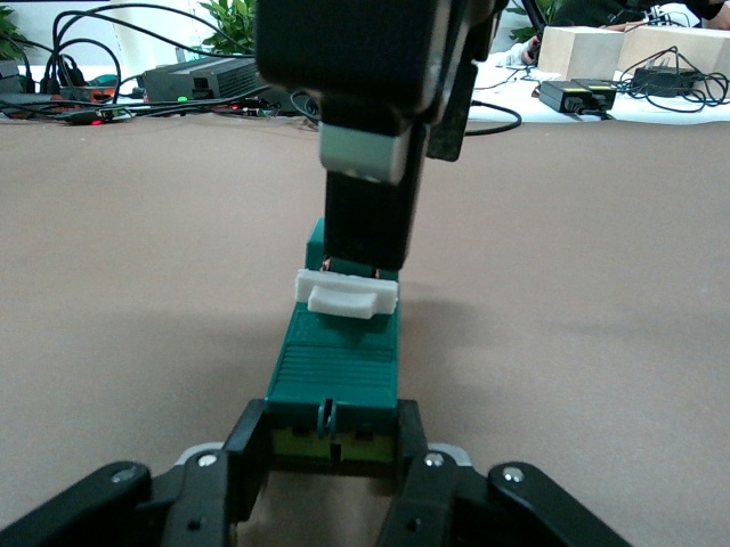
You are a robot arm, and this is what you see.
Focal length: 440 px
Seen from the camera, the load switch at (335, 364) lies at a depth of 156 millimetres.
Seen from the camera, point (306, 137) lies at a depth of 529 millimetres.
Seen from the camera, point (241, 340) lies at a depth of 215 millimetres.
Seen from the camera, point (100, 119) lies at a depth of 608 millimetres.
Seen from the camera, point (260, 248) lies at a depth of 294 millimetres.
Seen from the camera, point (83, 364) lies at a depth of 201 millimetres.
